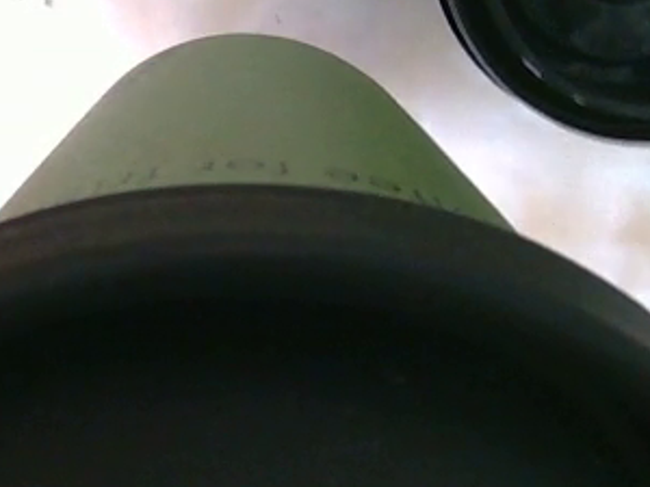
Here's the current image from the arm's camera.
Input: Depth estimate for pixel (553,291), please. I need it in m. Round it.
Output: 0.06
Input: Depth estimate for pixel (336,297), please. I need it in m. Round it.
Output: 0.06
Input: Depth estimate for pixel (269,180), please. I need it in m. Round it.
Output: 0.07
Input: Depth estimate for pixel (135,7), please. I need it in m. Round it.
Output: 0.20
